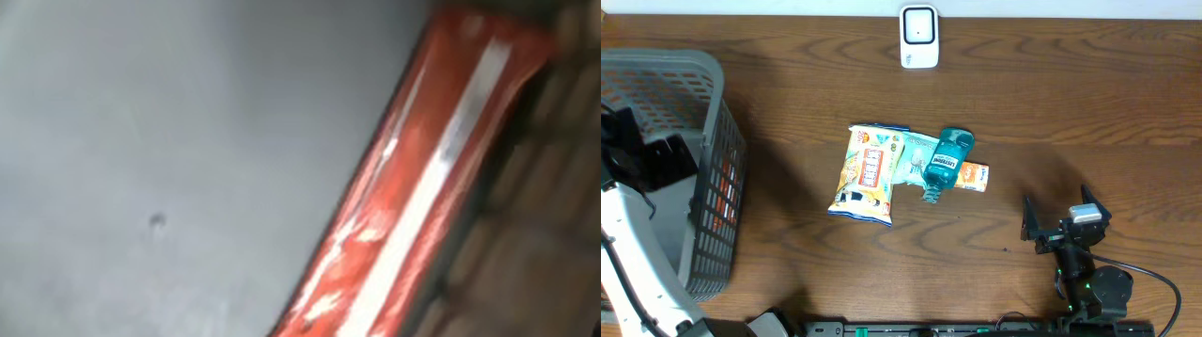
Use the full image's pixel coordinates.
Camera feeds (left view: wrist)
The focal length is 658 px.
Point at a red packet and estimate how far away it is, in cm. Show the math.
Location: (420, 212)
Edge pixels: (352, 180), (449, 230)
Apparent size = √((449 - 352)² + (230 - 180)²) = 109 px
Actual size ≈ 4.4 cm
Depth = focal length × actual size / apparent size = 658 × 4.4 / 109 = 26.6 cm
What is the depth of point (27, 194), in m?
0.287
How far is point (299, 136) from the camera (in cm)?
28.1
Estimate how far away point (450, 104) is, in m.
0.266
